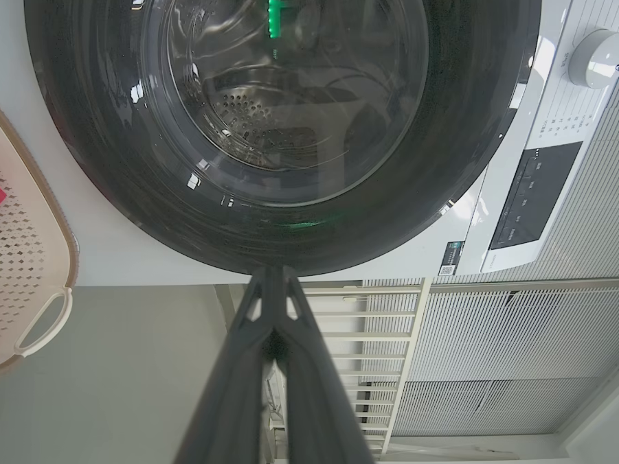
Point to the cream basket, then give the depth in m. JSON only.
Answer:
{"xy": [26, 236], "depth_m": 0.453}

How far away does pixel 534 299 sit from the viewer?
6.531 feet

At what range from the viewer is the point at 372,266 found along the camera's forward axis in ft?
1.761

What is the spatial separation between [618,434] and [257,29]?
11.010 feet

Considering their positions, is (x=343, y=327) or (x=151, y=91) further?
(x=343, y=327)

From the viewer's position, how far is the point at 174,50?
1.261ft

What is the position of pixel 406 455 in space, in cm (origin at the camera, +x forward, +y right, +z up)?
(268.0, 78.5, -180.9)

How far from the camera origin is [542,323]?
2.095 metres

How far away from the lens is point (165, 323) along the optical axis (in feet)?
3.636

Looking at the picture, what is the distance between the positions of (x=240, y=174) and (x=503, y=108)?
312mm

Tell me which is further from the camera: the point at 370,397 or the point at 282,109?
the point at 370,397

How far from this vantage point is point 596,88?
1.289 feet

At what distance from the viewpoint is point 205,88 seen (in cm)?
41.5

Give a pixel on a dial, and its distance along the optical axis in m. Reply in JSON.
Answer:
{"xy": [599, 58], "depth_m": 0.371}

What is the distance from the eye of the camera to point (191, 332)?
4.391ft

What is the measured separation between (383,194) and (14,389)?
670 millimetres

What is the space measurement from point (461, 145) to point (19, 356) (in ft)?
1.874

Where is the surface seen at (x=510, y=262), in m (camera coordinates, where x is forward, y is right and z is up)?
(0.548, 0.312, -0.049)

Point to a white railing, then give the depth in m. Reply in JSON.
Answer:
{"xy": [403, 325], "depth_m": 1.967}

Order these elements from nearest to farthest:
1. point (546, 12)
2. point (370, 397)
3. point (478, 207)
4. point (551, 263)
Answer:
1. point (546, 12)
2. point (478, 207)
3. point (551, 263)
4. point (370, 397)
